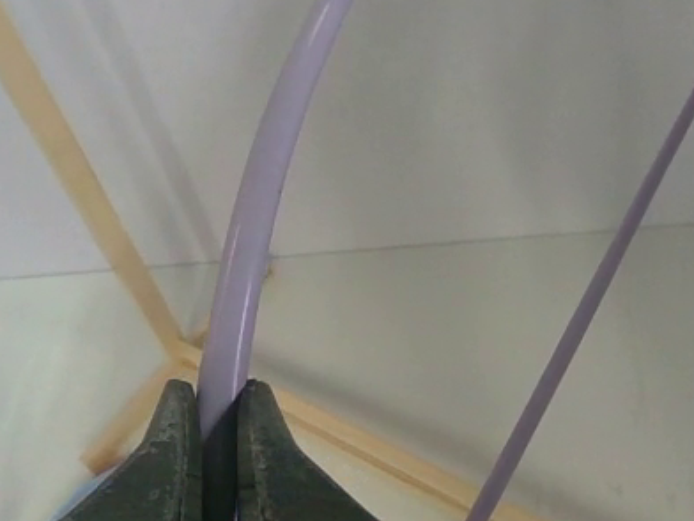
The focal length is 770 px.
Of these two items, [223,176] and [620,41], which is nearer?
[620,41]

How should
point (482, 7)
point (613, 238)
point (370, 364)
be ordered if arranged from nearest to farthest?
point (482, 7)
point (370, 364)
point (613, 238)

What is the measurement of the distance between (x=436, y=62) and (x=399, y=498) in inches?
13.55

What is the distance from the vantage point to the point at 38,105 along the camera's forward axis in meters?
0.506

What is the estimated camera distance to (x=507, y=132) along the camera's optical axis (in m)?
0.676

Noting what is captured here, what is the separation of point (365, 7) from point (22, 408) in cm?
50.4

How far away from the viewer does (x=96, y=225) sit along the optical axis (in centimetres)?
58.5

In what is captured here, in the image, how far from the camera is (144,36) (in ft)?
2.060

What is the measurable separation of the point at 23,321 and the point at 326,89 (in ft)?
1.450

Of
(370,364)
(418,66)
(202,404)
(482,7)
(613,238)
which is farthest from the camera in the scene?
(613,238)

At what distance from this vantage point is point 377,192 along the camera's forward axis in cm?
73.5

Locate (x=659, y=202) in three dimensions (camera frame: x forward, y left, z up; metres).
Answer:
(0.721, -0.270, 0.049)

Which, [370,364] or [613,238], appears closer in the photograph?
[370,364]

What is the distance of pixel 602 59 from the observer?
0.621 meters

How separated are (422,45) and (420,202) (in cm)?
16.6

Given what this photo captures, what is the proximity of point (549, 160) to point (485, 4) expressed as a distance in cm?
16.0

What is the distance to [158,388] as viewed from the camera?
71.1 cm

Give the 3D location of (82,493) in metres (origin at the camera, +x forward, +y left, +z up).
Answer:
(0.653, 0.239, -0.211)

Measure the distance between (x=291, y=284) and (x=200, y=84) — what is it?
0.225 meters

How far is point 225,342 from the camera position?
13.2 cm

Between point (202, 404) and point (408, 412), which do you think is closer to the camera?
point (202, 404)

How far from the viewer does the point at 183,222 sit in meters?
0.789

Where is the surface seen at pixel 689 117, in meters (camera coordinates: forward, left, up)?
(0.654, -0.265, 0.111)
